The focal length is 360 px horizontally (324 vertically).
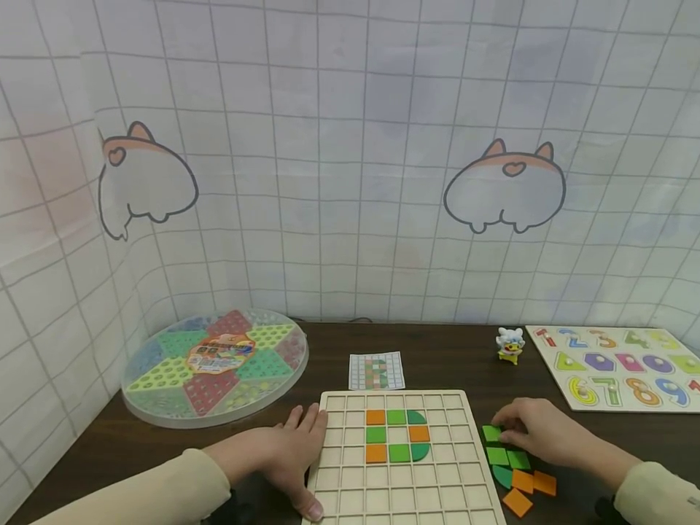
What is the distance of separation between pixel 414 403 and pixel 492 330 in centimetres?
28.4

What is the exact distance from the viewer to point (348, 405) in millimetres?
547

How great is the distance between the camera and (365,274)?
2.347 feet

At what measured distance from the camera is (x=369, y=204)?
0.64 meters

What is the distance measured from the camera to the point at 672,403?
520mm

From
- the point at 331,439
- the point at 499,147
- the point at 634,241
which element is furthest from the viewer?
the point at 634,241

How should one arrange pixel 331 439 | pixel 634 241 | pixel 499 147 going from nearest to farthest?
pixel 331 439 < pixel 499 147 < pixel 634 241

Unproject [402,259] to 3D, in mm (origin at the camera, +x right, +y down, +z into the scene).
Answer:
(101, -6, 685)

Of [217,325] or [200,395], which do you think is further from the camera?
[217,325]

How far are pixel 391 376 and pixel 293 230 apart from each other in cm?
33.2

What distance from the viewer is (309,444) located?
1.410ft

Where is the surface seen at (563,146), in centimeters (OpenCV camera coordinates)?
(34.0, -20.7, 54.3)

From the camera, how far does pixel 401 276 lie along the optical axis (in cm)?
70.7

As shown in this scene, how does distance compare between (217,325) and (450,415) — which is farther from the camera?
(217,325)

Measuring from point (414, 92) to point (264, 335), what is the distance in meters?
0.53

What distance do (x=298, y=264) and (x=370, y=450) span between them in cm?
38.0

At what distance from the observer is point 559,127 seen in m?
0.53

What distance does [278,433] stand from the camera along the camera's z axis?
0.41 metres

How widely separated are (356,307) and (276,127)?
1.320 ft

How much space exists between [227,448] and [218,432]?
19.2 cm

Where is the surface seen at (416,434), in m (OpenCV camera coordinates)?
(0.092, 0.263, 0.492)

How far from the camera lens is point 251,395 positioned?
1.862 feet

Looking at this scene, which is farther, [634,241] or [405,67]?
[634,241]
